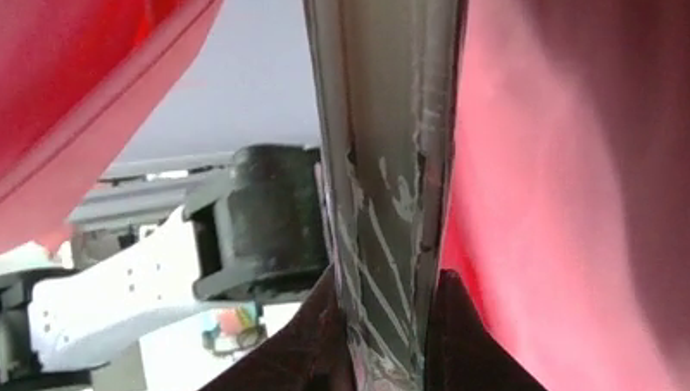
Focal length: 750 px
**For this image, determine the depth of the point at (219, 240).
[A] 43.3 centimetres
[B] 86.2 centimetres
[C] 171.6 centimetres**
[A] 43.3 centimetres

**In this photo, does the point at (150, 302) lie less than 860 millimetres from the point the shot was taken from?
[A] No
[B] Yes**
[B] Yes

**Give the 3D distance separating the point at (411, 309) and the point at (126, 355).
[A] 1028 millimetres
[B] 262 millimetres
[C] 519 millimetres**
[C] 519 millimetres

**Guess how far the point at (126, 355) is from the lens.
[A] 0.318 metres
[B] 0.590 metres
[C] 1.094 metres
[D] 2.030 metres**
[B] 0.590 metres

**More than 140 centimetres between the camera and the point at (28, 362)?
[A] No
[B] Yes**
[A] No

